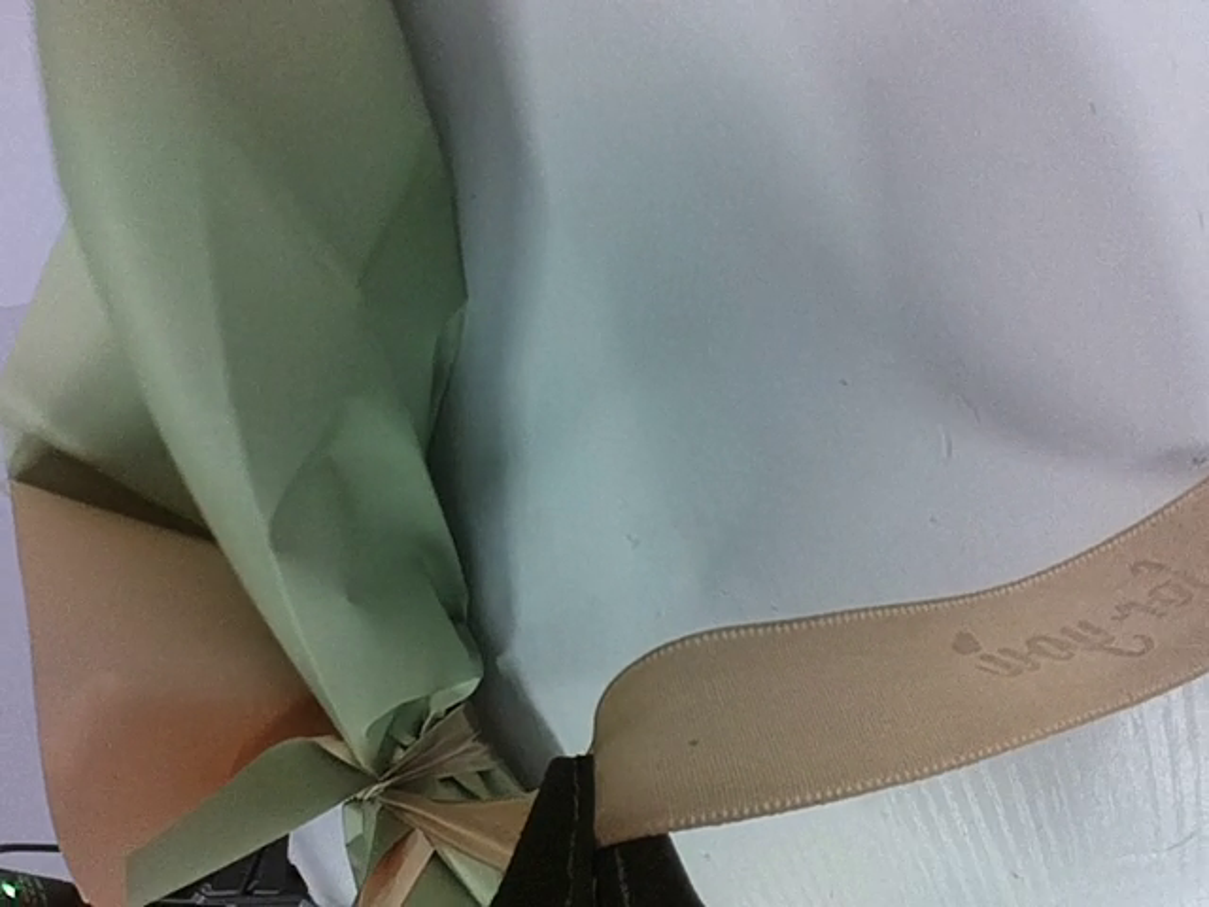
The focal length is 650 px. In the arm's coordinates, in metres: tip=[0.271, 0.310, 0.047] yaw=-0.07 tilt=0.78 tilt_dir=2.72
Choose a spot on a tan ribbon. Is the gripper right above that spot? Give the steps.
Tan ribbon: pixel (964, 669)
Where the gripper would land: (768, 655)
Offset right in the image ≈ 0.042 m
Offset up in the image ≈ 0.014 m, ignoring height (the point only appears below the landing spot because of the viewpoint)
Image right, in the arm's axes = (cos(yaw), sin(yaw)) = (cos(-0.07), sin(-0.07)) = (0.998, -0.070)
Image up, in the arm's axes = (-sin(yaw), cos(yaw)) = (0.070, 0.998)
Move = offset right × image right + offset up × image up = 0.042 × (0.998, -0.070) + 0.014 × (0.070, 0.998) = (0.043, 0.011) m
Target = tip + move = (0.271, 0.310) + (0.043, 0.011) = (0.314, 0.321) m
Length of the move = √(0.043² + 0.011²) = 0.044 m
Lined up (within 0.02 m)? 0.044 ≥ 0.02, so no
